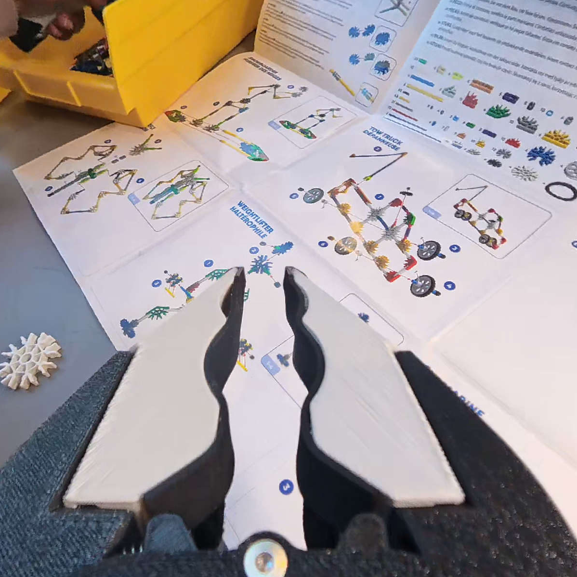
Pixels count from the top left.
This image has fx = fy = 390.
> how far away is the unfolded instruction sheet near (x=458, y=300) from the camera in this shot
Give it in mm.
241 millimetres.
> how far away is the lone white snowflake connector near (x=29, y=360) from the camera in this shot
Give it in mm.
234 millimetres.
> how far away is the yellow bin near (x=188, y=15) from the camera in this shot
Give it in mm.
387 millimetres.
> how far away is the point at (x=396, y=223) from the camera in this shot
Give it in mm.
285 millimetres.
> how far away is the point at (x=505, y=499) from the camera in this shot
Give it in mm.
63 millimetres.
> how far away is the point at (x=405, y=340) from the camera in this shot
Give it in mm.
227 millimetres.
